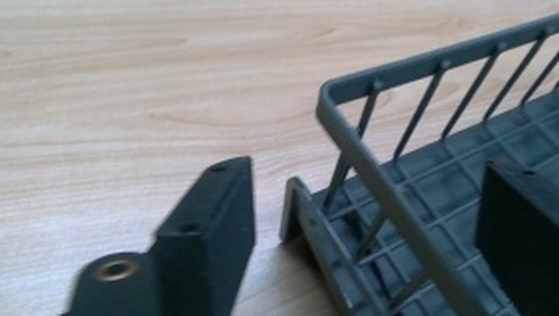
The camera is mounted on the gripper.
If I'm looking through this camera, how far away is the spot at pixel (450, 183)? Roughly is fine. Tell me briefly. From the viewpoint of this photo, the spot at pixel (450, 183) is 208 millimeters away.
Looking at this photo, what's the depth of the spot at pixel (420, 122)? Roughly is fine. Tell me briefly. The spot at pixel (420, 122) is at a depth of 255 millimeters.
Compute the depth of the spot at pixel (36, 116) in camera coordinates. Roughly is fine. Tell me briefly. From the lens, the spot at pixel (36, 116) is about 232 millimeters away.
